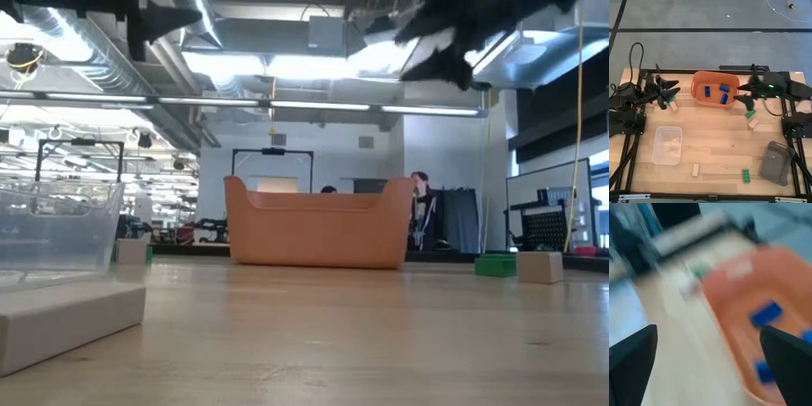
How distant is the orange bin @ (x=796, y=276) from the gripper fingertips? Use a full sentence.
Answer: Distance from the claw tips to the orange bin @ (x=796, y=276) is estimated at 298 mm.
